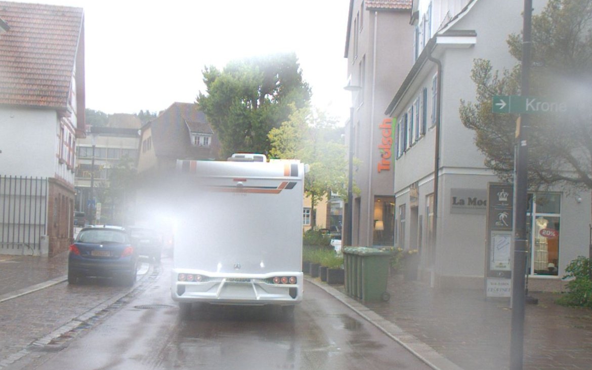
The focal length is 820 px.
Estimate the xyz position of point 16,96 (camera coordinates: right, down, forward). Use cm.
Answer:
(-1136, -342, 3305)

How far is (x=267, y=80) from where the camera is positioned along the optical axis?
40.2m

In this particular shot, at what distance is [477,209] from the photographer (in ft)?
71.3

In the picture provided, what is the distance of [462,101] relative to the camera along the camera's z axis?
21.8 m

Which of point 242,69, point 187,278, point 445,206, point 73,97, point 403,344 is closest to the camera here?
point 403,344

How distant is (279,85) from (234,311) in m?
28.1

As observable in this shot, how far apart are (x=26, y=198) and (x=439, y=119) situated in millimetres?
18281

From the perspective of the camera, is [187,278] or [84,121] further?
[84,121]

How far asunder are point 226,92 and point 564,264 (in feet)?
66.6

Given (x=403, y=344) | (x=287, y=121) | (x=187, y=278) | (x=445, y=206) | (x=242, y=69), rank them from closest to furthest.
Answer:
1. (x=403, y=344)
2. (x=187, y=278)
3. (x=445, y=206)
4. (x=287, y=121)
5. (x=242, y=69)

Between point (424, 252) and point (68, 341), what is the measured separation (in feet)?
52.7

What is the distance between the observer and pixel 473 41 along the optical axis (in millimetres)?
21749

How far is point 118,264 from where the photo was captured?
67.4ft

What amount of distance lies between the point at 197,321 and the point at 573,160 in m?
9.41

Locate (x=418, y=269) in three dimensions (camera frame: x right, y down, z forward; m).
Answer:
(3.76, 2.46, 25.09)

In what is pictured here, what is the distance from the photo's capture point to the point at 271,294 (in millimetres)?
13500

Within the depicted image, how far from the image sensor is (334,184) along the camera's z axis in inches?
1183

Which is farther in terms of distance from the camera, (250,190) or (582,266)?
(582,266)

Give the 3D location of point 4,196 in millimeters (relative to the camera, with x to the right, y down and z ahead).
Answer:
(-11737, 434, 32531)

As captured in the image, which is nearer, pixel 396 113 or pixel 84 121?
pixel 396 113

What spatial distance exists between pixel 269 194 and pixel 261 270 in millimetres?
1223

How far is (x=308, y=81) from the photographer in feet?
141

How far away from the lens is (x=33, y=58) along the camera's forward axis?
35.0 metres
